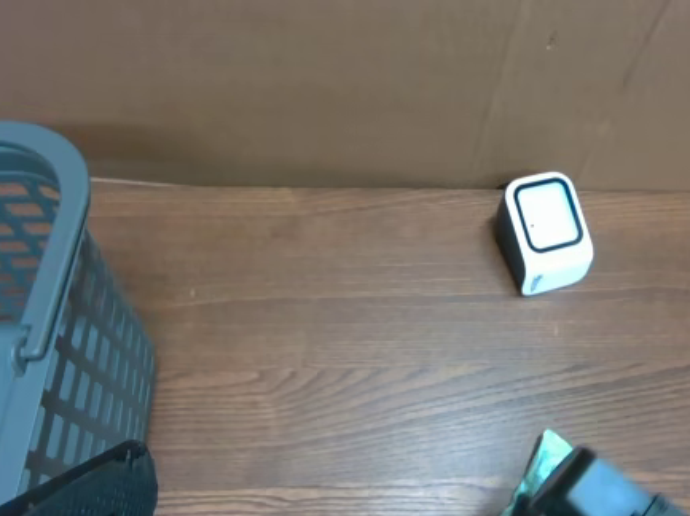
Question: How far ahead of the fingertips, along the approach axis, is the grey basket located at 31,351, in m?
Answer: Roughly 0.174 m ahead of the tips.

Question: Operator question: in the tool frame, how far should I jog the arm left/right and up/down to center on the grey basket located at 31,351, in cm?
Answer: Shift 22.2 cm left and 8.8 cm down.

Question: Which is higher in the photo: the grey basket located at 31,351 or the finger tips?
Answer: In the photo, the grey basket located at 31,351 appears higher than the finger tips.

